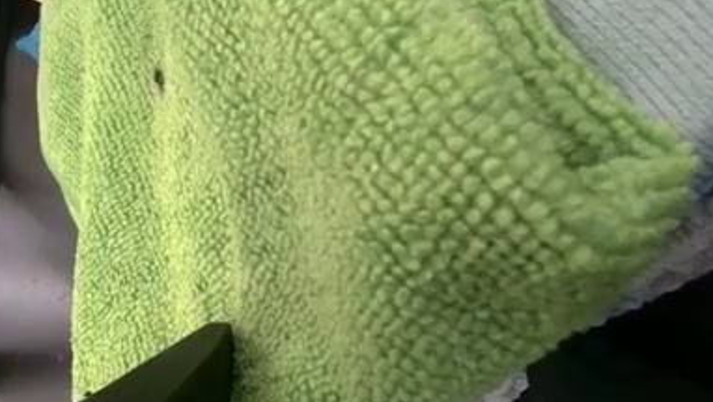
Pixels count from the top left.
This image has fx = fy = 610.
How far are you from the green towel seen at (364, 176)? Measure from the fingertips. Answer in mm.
42 mm.
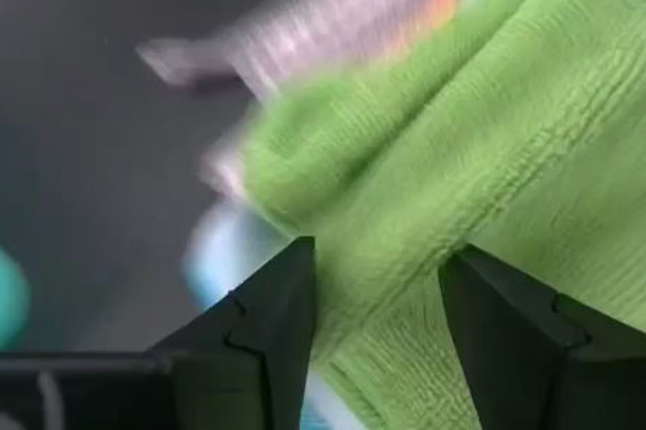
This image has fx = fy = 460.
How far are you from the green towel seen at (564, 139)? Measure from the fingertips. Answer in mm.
52 mm.
